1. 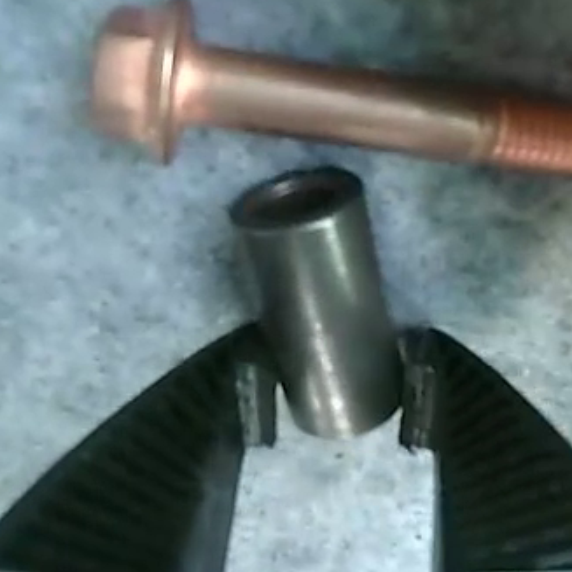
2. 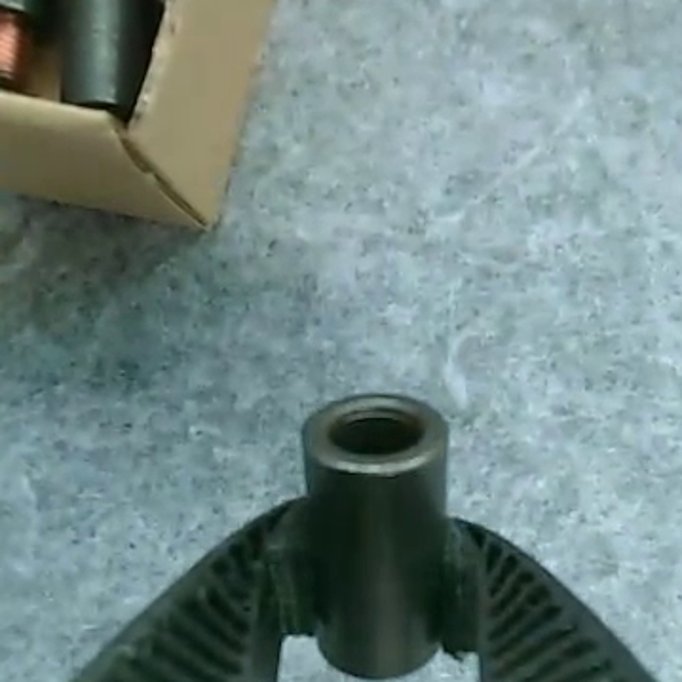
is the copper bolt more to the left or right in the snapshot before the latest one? right
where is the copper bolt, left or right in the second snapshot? left
